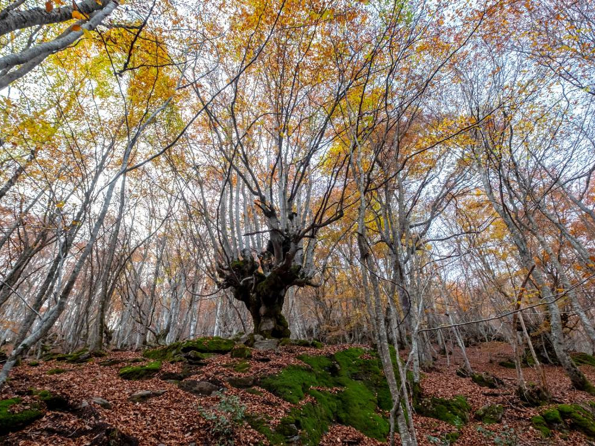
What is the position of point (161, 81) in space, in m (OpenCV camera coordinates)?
(-3.38, -3.50, 6.57)

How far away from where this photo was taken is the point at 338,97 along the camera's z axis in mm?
3756

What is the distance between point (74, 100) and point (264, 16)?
20.4ft

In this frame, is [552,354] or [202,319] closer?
[552,354]

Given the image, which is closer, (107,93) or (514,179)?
(107,93)

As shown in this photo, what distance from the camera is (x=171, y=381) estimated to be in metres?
5.65

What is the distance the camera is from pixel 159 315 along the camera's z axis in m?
21.7

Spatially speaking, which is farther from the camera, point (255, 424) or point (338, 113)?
point (338, 113)

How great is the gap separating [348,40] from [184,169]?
6787 millimetres

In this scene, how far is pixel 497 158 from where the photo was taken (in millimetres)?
5771

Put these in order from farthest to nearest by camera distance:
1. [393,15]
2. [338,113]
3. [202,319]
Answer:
[202,319] > [338,113] > [393,15]

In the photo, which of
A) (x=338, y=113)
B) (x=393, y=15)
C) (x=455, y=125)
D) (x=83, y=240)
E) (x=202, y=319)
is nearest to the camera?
(x=393, y=15)

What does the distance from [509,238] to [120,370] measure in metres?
16.3

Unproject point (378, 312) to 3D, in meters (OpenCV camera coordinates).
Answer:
(1.05, 1.17, 3.61)

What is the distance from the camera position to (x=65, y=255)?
11.5 feet

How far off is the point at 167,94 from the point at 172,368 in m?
6.64

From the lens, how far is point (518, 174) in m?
8.41

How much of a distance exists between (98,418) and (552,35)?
1367 centimetres

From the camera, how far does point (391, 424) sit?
3.08m

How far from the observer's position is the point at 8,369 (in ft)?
9.32

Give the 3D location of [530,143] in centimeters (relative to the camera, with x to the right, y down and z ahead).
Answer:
(727, -251, 885)

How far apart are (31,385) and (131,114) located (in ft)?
18.7

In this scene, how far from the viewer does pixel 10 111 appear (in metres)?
7.08
